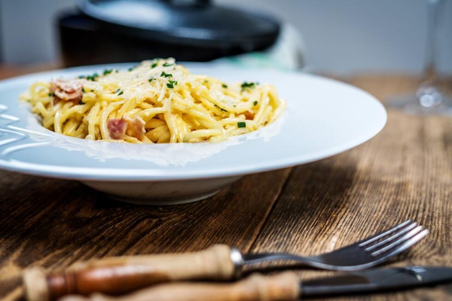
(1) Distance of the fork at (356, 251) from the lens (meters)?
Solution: Maybe 0.375 meters.
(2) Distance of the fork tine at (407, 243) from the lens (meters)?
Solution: Maybe 0.379 meters.
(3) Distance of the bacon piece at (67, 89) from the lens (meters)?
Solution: Maybe 0.484 meters.
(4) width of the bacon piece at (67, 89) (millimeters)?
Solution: Looks like 14 millimeters.
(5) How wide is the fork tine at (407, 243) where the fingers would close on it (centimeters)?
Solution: 0.4 centimeters or so.
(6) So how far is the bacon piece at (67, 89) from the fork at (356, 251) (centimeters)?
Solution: Best guess: 22.2 centimeters.
